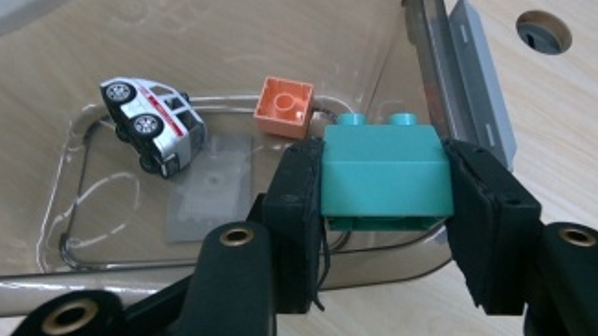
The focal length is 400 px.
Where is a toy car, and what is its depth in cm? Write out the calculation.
Position in the image: (160, 123)
Edges: (129, 77), (183, 167)
Span in pixels = sqrt((183 - 129)**2 + (167 - 77)**2) = 105 px
Actual span ~ 6.1 cm
Distance from the camera = focal length * actual span / span in pixels = 400 * 6.1 / 105 = 23.2 cm
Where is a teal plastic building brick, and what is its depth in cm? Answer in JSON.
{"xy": [386, 193], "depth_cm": 9.6}
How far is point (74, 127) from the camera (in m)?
0.266
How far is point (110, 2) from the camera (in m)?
0.314
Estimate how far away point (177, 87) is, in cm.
28.6
